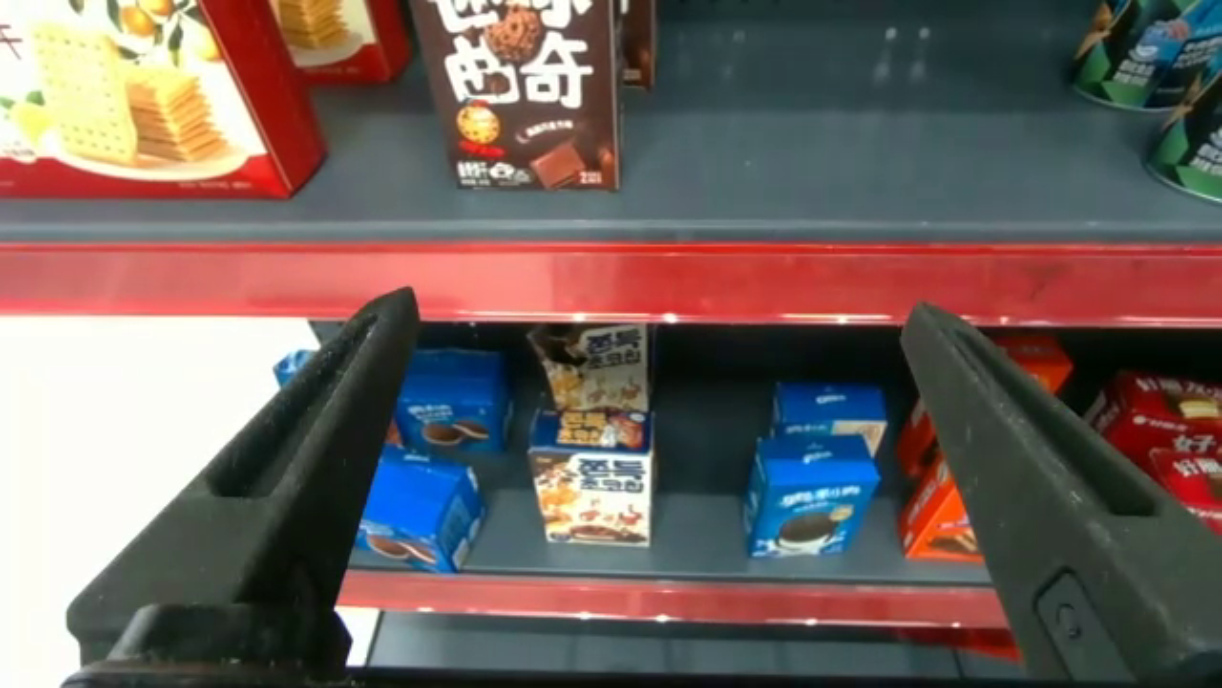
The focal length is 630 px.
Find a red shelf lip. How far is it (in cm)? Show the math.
Location: (1117, 285)
Edges: (610, 320), (611, 244)
Size in pixels = sqrt((611 - 610)^2 + (320 - 244)^2) = 76 px
Real size ≈ 3.9 cm
Distance from the camera = focal length * real size / size in pixels = 630 * 3.9 / 76 = 32.3 cm
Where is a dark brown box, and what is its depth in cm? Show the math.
Location: (520, 54)
Edges: (434, 94), (617, 94)
Size in pixels = 617 - 434 = 183 px
Real size ≈ 8.9 cm
Distance from the camera = focal length * real size / size in pixels = 630 * 8.9 / 183 = 30.6 cm
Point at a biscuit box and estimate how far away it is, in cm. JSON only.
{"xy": [159, 111], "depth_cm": 30.6}
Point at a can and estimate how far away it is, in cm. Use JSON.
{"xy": [1152, 41], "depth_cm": 35.9}
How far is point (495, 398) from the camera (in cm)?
70.5
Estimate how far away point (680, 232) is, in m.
0.31
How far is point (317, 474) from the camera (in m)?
0.08
